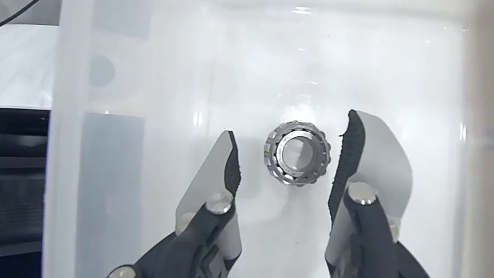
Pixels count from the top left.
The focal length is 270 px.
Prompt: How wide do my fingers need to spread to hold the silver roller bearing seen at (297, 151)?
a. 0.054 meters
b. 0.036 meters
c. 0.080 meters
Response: b.

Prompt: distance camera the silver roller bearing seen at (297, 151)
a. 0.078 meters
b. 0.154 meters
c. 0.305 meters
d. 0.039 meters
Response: b.

